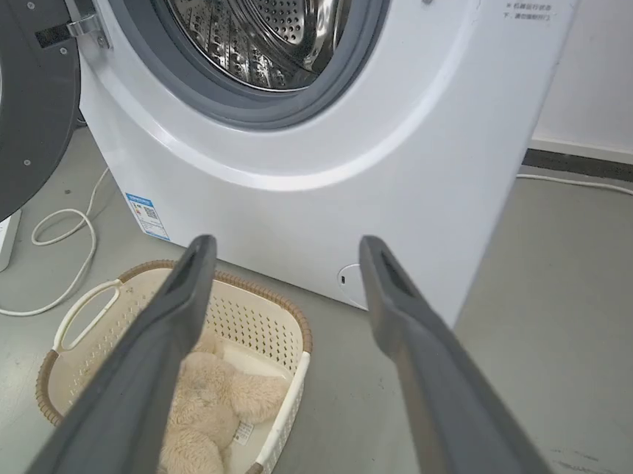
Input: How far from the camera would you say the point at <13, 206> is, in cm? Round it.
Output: Somewhere near 44 cm.
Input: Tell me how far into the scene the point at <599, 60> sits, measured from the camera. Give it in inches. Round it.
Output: Roughly 27 in.
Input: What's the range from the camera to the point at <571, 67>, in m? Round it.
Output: The depth is 0.72 m.
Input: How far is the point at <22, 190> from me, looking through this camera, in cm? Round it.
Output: That's 44 cm.
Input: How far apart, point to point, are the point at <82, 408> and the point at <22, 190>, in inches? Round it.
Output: roughly 21 in
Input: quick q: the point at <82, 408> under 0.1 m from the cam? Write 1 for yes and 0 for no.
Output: 1
